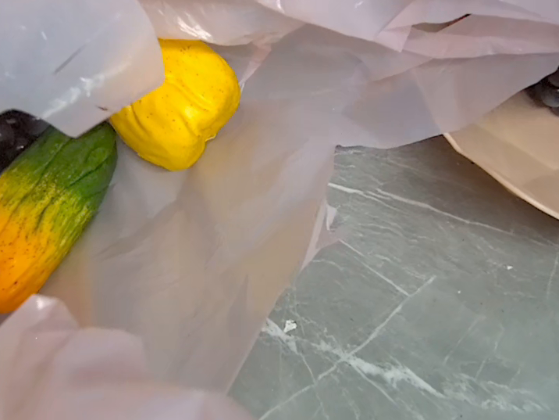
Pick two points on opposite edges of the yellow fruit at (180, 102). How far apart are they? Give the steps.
Real span ≈ 7.0 cm
Edge pixels: (144, 159), (214, 50)
Span in pixels = sqrt((214 - 144)^2 + (159 - 50)^2) = 130 px
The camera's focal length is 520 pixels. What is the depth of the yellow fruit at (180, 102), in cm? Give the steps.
Distance from the camera = focal length * real span / span in pixels = 520 * 7.0 / 130 = 28.0 cm
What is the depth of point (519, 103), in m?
0.354
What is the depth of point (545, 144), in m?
0.343
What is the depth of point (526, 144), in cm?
34.1
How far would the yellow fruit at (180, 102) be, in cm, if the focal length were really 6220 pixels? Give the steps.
Distance from the camera = focal length * real span / span in pixels = 6220 * 7.0 / 130 = 334.9 cm
